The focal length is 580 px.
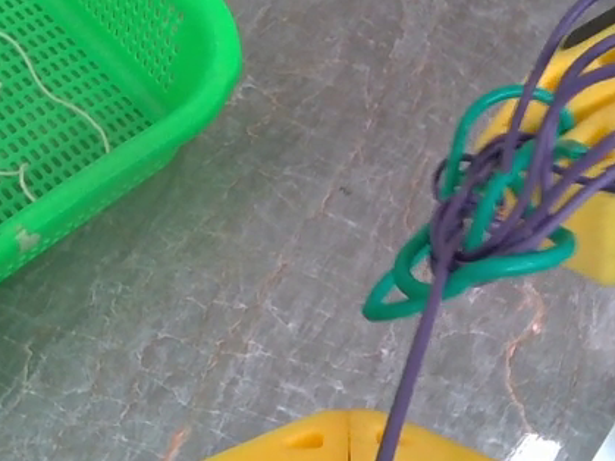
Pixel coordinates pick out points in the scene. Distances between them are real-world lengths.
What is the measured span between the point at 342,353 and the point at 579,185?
24.9 cm

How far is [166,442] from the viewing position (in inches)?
12.45

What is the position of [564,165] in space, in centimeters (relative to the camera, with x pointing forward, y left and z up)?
(11.8, -5.4, 1.4)

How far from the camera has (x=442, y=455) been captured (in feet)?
0.241

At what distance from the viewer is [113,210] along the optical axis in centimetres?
35.9

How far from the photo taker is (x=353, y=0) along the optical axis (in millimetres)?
449

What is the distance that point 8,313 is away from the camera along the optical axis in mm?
328

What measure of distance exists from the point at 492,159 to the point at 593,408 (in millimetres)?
304

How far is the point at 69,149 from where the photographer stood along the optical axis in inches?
14.22

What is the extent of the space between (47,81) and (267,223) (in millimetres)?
167

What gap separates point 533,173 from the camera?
0.376 ft

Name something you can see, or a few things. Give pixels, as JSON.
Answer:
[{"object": "purple cable", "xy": [420, 339]}]

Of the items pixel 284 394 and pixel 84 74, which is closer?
pixel 284 394

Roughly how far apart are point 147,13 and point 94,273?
0.508 feet

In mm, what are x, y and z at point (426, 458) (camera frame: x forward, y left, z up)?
(73, -15, -29)

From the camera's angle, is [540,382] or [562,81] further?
[540,382]

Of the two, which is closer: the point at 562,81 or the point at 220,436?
the point at 562,81

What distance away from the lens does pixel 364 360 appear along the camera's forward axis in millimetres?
347
